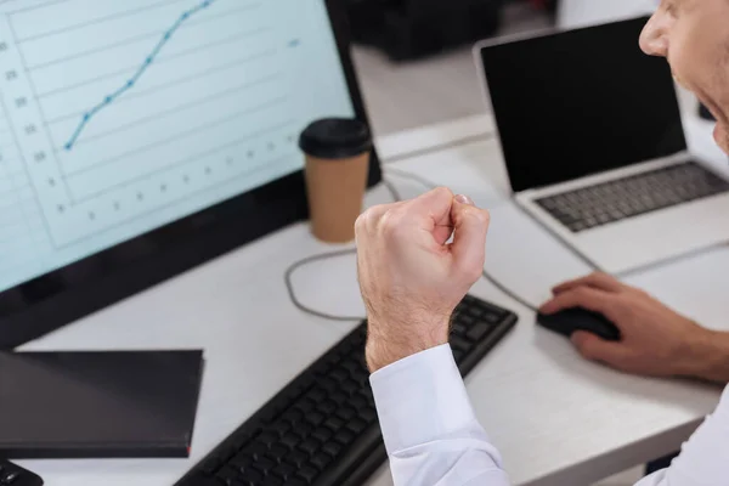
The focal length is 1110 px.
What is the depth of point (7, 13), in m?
1.145
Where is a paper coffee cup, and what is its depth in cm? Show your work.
Position in the image: (335, 175)
Opposite edges: (333, 242), (338, 118)
Size in pixels = √((338 − 333)² + (242 − 118)²) = 124 px
Real size ≈ 15.4 cm
Depth = focal length × real size / size in pixels = 1110 × 15.4 / 124 = 137.9 cm
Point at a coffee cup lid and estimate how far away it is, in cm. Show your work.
Position in the image: (335, 139)
Opposite edges: (299, 140), (371, 136)
Size in pixels = √((371 − 299)² + (140 − 136)²) = 72 px
Real size ≈ 8.7 cm
Depth = focal length × real size / size in pixels = 1110 × 8.7 / 72 = 134.1 cm
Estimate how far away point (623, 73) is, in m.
1.527
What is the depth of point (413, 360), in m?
1.060
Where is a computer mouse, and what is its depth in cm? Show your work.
Position in the image: (580, 323)
Opposite edges: (537, 317), (619, 329)
Size in pixels = √((619 − 537)² + (329 − 317)²) = 83 px
Real size ≈ 9.3 cm
Depth = focal length × real size / size in pixels = 1110 × 9.3 / 83 = 124.4 cm
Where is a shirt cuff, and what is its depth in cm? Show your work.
Position in the image: (422, 400)
Opposite edges: (377, 407), (467, 394)
Size in pixels = √((467 − 377)² + (407 − 394)²) = 91 px
Real size ≈ 8.7 cm
Depth = focal length × real size / size in pixels = 1110 × 8.7 / 91 = 106.1 cm
